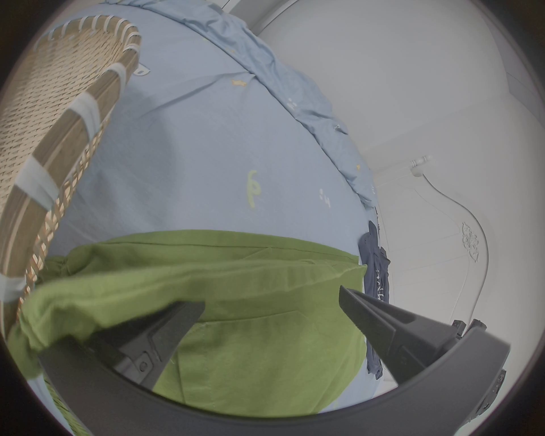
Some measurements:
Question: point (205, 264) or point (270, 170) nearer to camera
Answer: Of point (205, 264) and point (270, 170), the shallower in depth is point (205, 264).

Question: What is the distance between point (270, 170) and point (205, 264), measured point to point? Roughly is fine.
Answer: Going straight from point (270, 170) to point (205, 264) covers 0.15 m.

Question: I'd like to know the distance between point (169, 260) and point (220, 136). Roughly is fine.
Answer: The direct distance between point (169, 260) and point (220, 136) works out to 0.15 m.

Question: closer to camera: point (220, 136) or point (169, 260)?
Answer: Between point (220, 136) and point (169, 260), the one that comes first in depth is point (169, 260).

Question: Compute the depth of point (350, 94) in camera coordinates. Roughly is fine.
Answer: The photo places point (350, 94) at a depth of 0.96 m.

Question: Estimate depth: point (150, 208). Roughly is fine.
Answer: In camera coordinates, point (150, 208) has a depth of 0.09 m.

